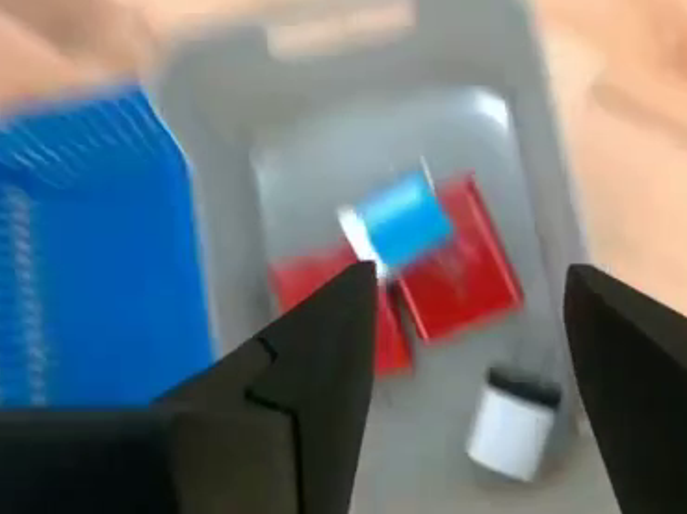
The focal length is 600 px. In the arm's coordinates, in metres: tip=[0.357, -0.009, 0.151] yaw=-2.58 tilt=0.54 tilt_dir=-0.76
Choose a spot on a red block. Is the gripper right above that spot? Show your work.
Red block: pixel (453, 279)
Spot straight below the gripper: (492, 286)
Gap right in the picture ≈ -0.015 m
Gap up in the picture ≈ 0.003 m
Picture right, in the arm's axes = (cos(yaw), sin(yaw)) = (cos(-2.58), sin(-2.58)) = (-0.846, -0.533)
Picture up, in the arm's axes = (-sin(yaw), cos(yaw)) = (0.533, -0.846)
Move = gap right · picture right + gap up · picture up = -0.015 · (-0.846, -0.533) + 0.003 · (0.533, -0.846) = (0.014, 0.005) m
Goal = tip + move = (0.357, -0.009) + (0.014, 0.005) = (0.371, -0.004) m
Length of the move = √(0.014² + 0.005²) = 0.015 m
Lined up (within 0.02 m)? 0.015 < 0.02, so yes
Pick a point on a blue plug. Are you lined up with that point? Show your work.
Blue plug: pixel (401, 216)
Spot straight below the gripper: (492, 286)
Gap right in the picture ≈ -0.031 m
Gap up in the picture ≈ 0.026 m
Picture right, in the arm's axes = (cos(yaw), sin(yaw)) = (cos(-2.58), sin(-2.58)) = (-0.846, -0.533)
Picture up, in the arm's axes = (-sin(yaw), cos(yaw)) = (0.533, -0.846)
Move = gap right · picture right + gap up · picture up = -0.031 · (-0.846, -0.533) + 0.026 · (0.533, -0.846) = (0.040, -0.005) m
Goal = tip + move = (0.357, -0.009) + (0.040, -0.005) = (0.397, -0.014) m
Length of the move = √(0.040² + (-0.005)²) = 0.040 m
Lined up (within 0.02 m)? 0.040 ≥ 0.02, so no
